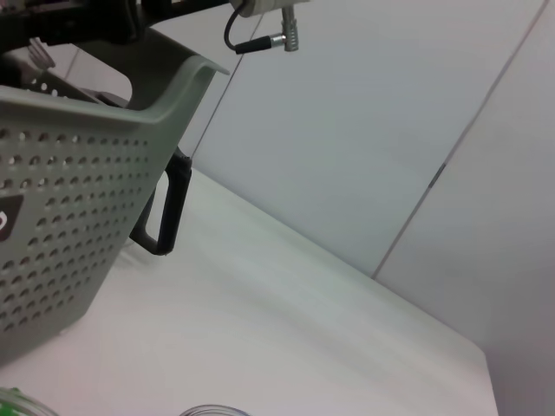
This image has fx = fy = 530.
Operator: What distance is the spot at (x=366, y=65) from the camera at? Round it.
Robot: Its depth is about 0.85 meters.
Operator: Check the photo: how much farther is the spot at (x=287, y=134) than the spot at (x=205, y=362)? Round it.
Robot: The gap is 0.51 meters.
Operator: How far from the spot at (x=366, y=65) is the spot at (x=52, y=119)? Round it.
Robot: 0.71 meters or so.
Operator: depth of the spot at (x=52, y=119)
Round it.
Robot: Somewhere near 0.20 meters.
